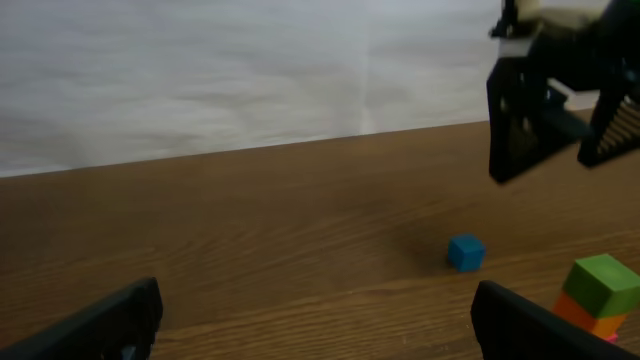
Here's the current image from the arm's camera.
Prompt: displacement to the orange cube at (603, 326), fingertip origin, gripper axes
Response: 0.189 m to the right / 0.109 m down / 0.091 m forward

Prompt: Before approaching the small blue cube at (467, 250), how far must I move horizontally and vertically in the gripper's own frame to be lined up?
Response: 0.146 m to the right / 0.138 m down

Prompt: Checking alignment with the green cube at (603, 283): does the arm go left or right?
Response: Right

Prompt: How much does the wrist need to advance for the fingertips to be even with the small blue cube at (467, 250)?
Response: 0.203 m

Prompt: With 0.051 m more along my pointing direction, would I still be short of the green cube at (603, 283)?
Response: Yes

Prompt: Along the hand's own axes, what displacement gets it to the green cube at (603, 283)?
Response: 0.178 m to the right / 0.075 m down / 0.094 m forward

